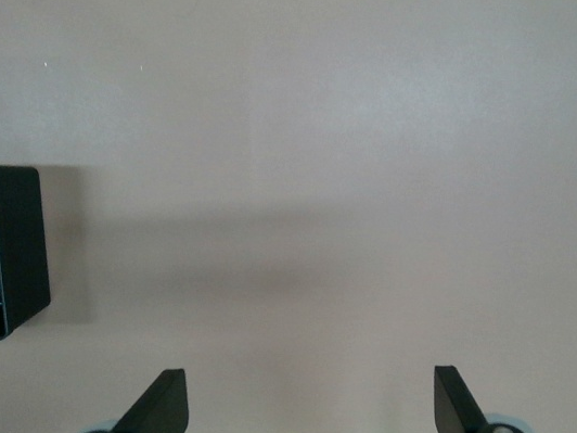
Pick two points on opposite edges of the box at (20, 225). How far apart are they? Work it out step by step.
Actual size ~ 22.7 cm
Opposite edges: (20, 166), (20, 326)
Size in the image = 326 - 166 = 160 px
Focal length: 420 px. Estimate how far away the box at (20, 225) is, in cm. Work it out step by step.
Distance from the camera = focal length * actual size / size in the image = 420 * 22.7 / 160 = 59.6 cm
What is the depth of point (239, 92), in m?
0.614
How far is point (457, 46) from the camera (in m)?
0.598
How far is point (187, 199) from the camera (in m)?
0.643
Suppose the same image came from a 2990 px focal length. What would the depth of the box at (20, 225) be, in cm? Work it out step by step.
Distance from the camera = focal length * actual size / size in the image = 2990 * 22.7 / 160 = 424.2 cm
